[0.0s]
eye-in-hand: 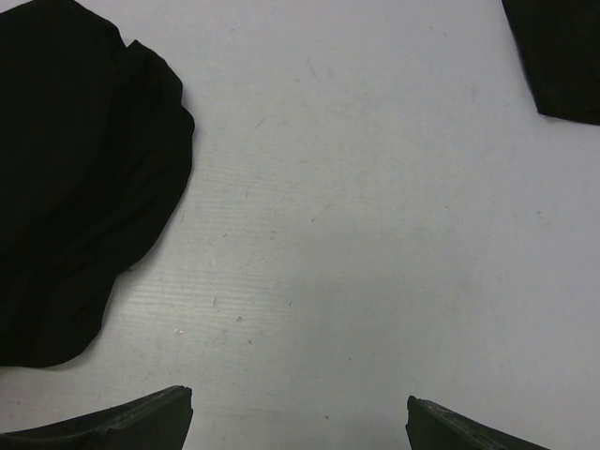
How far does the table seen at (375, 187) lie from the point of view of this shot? 30.5 cm
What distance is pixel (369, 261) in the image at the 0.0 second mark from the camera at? 28.2 cm
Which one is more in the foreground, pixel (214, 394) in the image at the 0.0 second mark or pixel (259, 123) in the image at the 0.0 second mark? pixel (214, 394) in the image at the 0.0 second mark
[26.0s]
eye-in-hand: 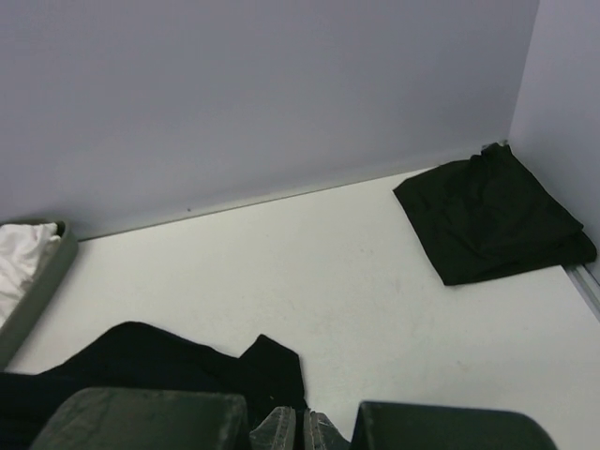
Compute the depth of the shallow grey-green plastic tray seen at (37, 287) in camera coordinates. 61.8 cm
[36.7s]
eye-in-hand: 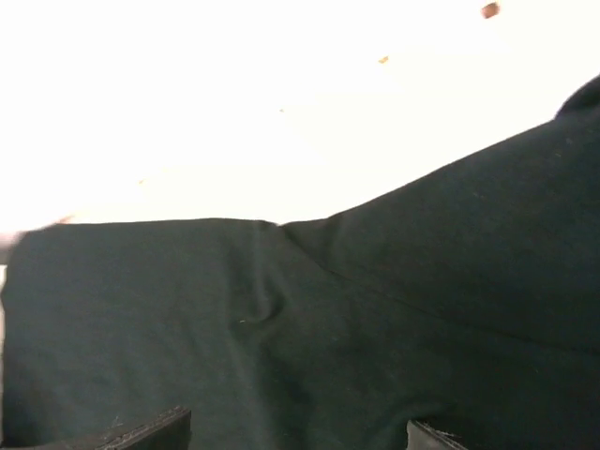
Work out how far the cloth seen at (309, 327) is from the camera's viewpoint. 16.7 cm
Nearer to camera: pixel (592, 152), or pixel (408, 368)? pixel (592, 152)
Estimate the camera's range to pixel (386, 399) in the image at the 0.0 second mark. 24.9 cm
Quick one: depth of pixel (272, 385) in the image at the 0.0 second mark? 24.4 cm
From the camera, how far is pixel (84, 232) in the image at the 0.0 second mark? 23.9 cm
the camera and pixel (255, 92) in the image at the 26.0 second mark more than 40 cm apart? yes
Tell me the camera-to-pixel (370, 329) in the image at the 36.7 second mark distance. 15.5 cm
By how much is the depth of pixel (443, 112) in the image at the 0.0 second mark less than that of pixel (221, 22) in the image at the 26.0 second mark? 10.9 cm
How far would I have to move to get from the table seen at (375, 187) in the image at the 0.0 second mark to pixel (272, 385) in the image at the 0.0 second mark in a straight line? 17.0 cm
